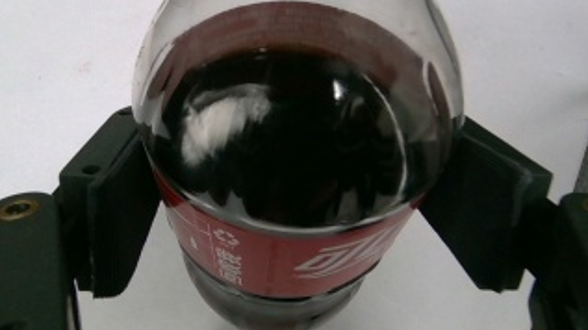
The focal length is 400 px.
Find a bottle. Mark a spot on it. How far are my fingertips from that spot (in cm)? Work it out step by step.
Where the fingertips would meet: at (292, 133), depth ≈ 11.2 cm
Bottle: at (297, 101), depth ≈ 6.4 cm
Ahead = object depth - fingertip depth = 6.4 - 11.2 = -4.8 cm
Right of the fingertips ≈ -0.3 cm
Down from the fingertips ≈ -0.6 cm
Total distance = √(ahead² + right² + down²) = √((-4.8)² + (-0.3)² + (-0.6)²) = 4.8 cm
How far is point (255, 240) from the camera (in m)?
0.069
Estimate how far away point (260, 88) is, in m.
0.064
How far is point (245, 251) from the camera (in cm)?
7.2
